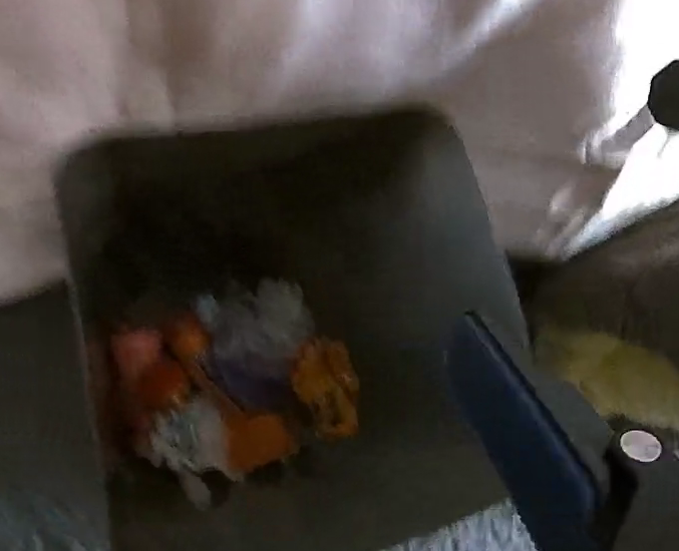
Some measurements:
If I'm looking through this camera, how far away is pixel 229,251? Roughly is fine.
About 46 cm.

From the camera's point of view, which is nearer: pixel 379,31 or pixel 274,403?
Pixel 379,31, I think.

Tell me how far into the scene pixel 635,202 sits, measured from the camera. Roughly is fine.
The camera is 41 cm from pixel 635,202.

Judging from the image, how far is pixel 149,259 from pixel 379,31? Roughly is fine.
Best guess: 29 cm.

